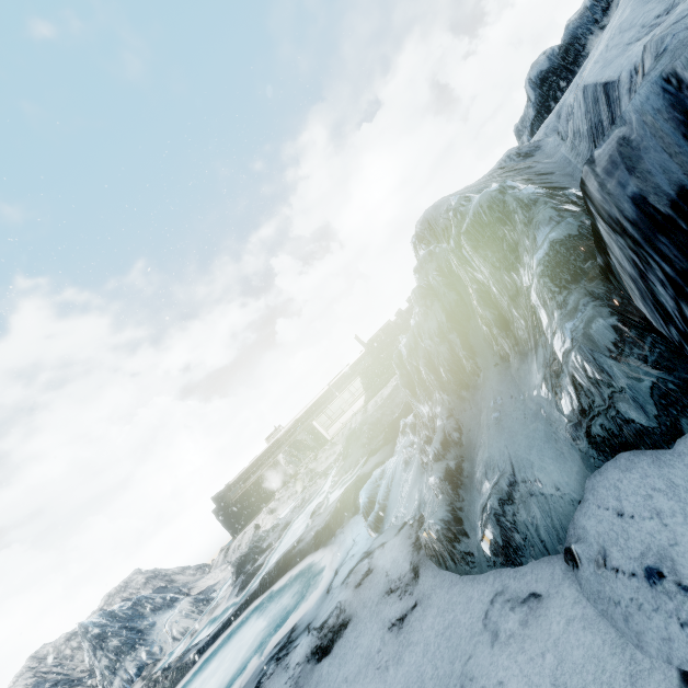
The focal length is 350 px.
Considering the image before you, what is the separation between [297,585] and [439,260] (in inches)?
483

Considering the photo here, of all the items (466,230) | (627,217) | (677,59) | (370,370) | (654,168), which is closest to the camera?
(677,59)

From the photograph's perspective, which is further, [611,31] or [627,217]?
[611,31]

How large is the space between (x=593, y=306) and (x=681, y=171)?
1410mm

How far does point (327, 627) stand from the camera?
23.3 ft

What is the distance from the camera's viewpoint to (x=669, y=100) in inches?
101

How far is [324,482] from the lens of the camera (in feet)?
83.1

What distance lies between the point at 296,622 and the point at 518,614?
7681 mm

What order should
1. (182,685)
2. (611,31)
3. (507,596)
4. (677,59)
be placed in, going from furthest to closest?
(182,685), (611,31), (507,596), (677,59)

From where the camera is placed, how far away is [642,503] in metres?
3.32

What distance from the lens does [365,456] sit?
20.5m

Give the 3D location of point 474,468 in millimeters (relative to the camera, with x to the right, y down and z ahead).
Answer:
(2104, 1998, 5610)

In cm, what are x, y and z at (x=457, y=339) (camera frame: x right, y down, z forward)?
(213, -9, 656)

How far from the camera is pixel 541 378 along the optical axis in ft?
15.3

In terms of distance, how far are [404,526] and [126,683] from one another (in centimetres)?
2445

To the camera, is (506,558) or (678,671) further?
(506,558)

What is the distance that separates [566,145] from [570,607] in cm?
824

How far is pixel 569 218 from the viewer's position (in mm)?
3988

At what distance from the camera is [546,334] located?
442 centimetres

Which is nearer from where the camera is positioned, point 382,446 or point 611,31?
point 611,31

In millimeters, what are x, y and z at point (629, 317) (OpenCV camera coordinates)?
(2942, -275, 3601)

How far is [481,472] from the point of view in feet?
17.5

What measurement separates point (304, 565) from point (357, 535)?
13.3 feet
